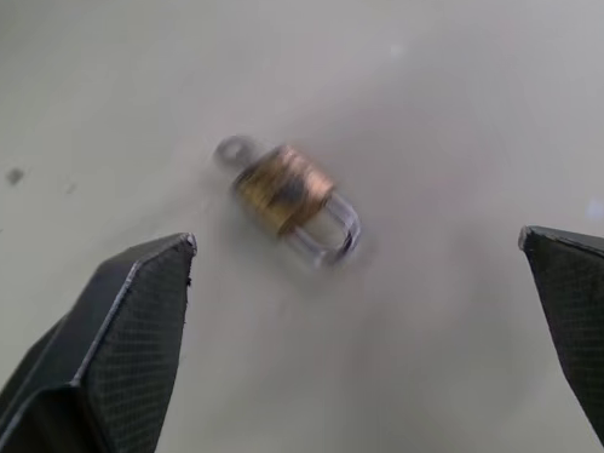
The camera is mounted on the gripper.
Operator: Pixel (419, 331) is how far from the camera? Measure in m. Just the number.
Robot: 0.122
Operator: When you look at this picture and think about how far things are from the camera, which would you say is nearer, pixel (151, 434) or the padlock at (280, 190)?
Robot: pixel (151, 434)
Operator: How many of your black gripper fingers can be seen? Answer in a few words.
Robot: Two
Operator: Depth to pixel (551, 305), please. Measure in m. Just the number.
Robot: 0.090
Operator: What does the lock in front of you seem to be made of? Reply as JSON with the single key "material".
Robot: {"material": "metal"}
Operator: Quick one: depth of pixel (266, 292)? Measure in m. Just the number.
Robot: 0.135
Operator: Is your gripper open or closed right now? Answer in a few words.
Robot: Open
